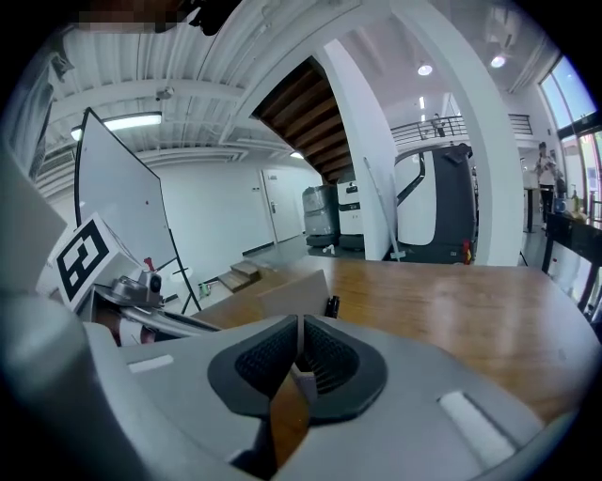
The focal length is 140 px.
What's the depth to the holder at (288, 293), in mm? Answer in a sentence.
The holder at (288, 293) is at a depth of 141 millimeters.
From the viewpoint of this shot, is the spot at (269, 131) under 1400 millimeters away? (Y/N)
N
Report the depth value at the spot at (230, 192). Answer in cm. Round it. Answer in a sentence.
In this image, the depth of the spot at (230, 192) is roughly 270 centimeters.
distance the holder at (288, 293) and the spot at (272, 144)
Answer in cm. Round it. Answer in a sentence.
The distance separating the holder at (288, 293) and the spot at (272, 144) is roughly 308 centimeters.
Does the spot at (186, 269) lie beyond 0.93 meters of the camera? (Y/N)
Y
